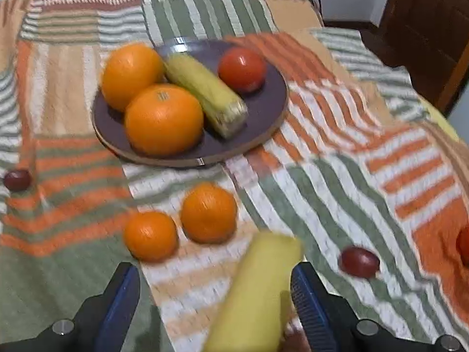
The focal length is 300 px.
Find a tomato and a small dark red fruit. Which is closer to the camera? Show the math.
Tomato: at (241, 68), depth ≈ 26.9 cm
Small dark red fruit: at (361, 263), depth ≈ 17.0 cm
Comparison: 17.0 < 26.9
Closer to the camera: small dark red fruit
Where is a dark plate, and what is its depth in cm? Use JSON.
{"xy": [266, 104], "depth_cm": 27.4}
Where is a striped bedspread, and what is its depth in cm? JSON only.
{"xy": [304, 187], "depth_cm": 22.0}
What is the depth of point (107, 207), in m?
0.210
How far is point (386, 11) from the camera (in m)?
1.628
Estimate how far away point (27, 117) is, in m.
0.258
